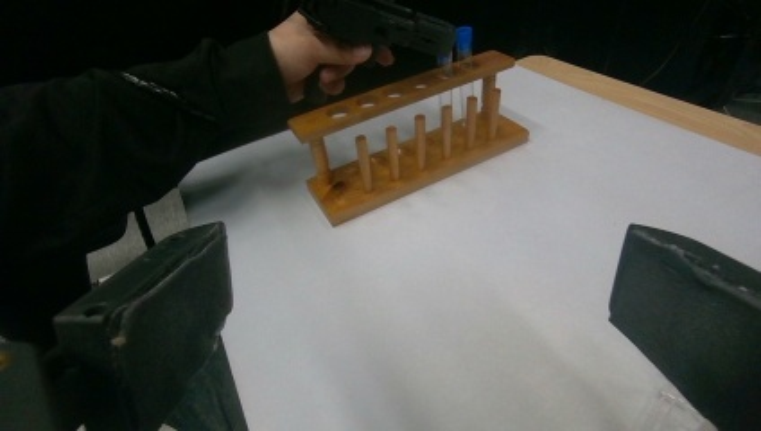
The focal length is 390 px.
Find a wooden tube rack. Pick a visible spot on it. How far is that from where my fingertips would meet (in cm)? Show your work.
Where the fingertips would meet: pixel (410, 238), depth ~ 11.2 cm
Wooden tube rack: pixel (356, 187), depth ~ 38.3 cm
Ahead = object depth - fingertip depth = 38.3 - 11.2 = 27.1 cm
Right of the fingertips ~ -3.2 cm
Down from the fingertips ~ -3.3 cm
Distance = sqrt(ahead**2 + right**2 + down**2) = sqrt(27.1**2 + (-3.2)**2 + (-3.3)**2) = 27.5 cm
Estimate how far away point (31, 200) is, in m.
0.300
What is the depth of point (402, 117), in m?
0.506
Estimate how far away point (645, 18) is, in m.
1.270
